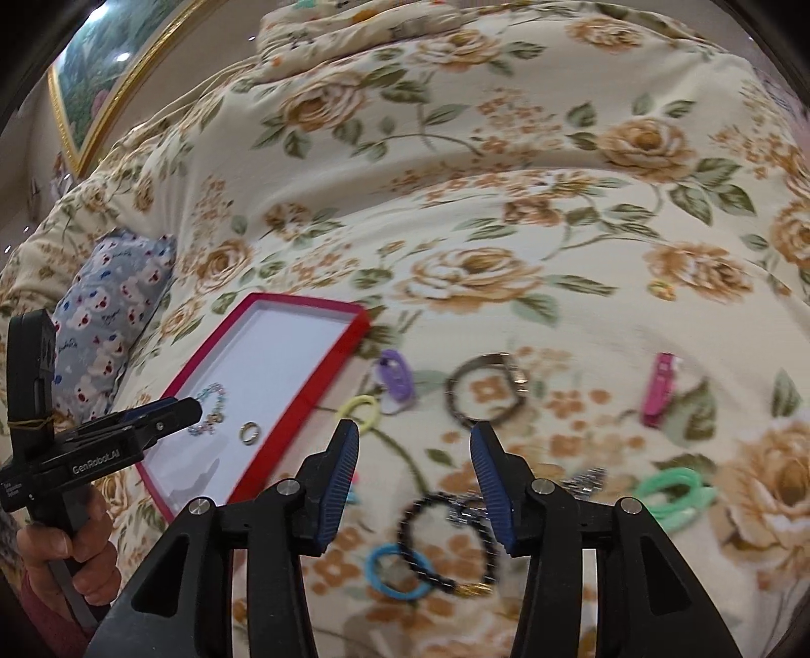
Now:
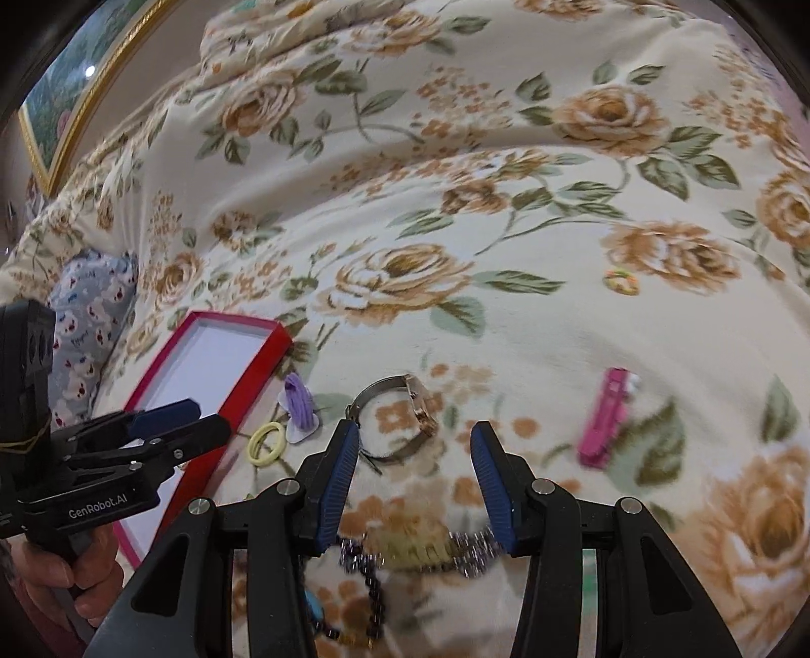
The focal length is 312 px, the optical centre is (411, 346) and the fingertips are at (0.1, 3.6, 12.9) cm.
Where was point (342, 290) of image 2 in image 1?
[421, 282]
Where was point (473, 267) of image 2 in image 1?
[541, 270]
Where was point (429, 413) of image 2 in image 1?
[521, 386]
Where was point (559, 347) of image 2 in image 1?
[620, 337]
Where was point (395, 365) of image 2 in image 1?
[485, 347]
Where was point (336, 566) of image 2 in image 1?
[445, 522]
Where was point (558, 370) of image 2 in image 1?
[621, 354]
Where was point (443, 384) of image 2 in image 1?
[530, 363]
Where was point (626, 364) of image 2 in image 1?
[672, 350]
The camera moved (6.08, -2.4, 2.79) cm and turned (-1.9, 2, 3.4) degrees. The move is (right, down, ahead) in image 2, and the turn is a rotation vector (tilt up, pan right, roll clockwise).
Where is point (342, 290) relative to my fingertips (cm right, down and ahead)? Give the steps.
Match in image 1: (421, 282)
Lens distortion: small
With the camera's turn undone = (421, 282) rotated by (1.9, -2, -3.4) degrees = (406, 271)
Shift in x = 406 - 342 = 64 px
Pixels from centre = 406 - 411 = -5 px
Depth = (focal length × move right - pixels from centre × move ahead) / shift = (312 × 6.08 - (-5) × 2.79) / 64 = (1896.96 - (-13.95)) / 64 = 1910.91 / 64 = 29.9 cm
Right of the camera ≈ -6.7 cm
Down from the camera ≈ -5.5 cm
Offset = (right, down, depth) - fingertips = (-6.7, -5.5, 29.9) - (0.1, 3.6, 12.9) = (-6.8, -9.1, 17.0) cm
Between the fingers? no
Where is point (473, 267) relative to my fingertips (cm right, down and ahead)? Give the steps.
Match in image 1: (541, 270)
Lens distortion: too large to triangulate
Depth ≈ 25.3 cm
Right of the camera ≈ 5.2 cm
Down from the camera ≈ -6.7 cm
Offset = (right, down, depth) - fingertips = (5.2, -6.7, 25.3) - (0.1, 3.6, 12.9) = (5.1, -10.3, 12.4) cm
Between the fingers? no
